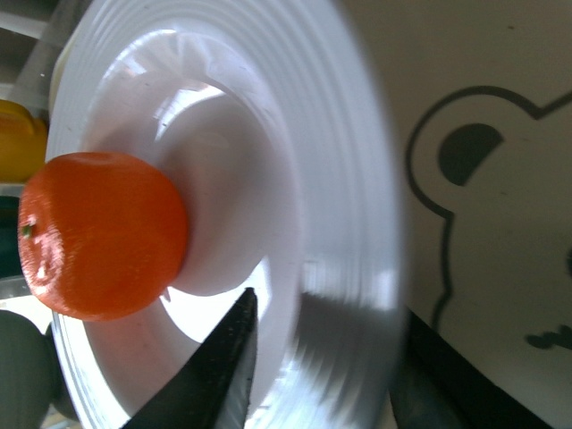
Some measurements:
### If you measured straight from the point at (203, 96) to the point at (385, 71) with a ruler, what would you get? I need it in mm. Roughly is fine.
77 millimeters

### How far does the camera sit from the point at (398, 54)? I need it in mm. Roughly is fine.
105 millimeters

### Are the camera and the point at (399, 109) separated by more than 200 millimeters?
no

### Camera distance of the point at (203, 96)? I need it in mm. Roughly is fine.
148 millimeters

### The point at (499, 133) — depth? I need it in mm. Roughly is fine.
88 millimeters

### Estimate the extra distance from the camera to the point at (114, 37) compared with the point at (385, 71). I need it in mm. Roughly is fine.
47 millimeters

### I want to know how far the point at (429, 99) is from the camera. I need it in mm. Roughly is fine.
99 millimeters

